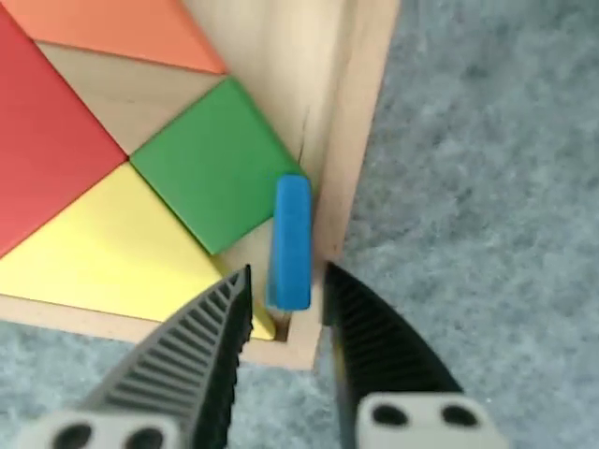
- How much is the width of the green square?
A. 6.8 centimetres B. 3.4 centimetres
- B
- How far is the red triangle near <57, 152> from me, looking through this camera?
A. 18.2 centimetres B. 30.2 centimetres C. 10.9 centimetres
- C
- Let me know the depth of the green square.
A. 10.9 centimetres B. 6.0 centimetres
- A
